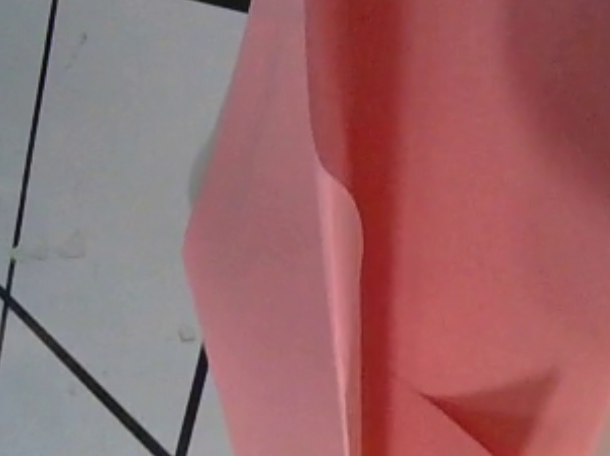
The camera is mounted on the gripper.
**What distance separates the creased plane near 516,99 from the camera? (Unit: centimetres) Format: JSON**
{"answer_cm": 11.6}

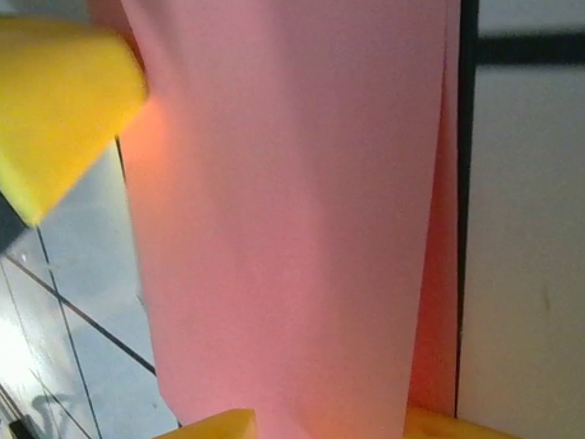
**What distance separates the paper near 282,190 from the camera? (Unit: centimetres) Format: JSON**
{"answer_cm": 9.4}

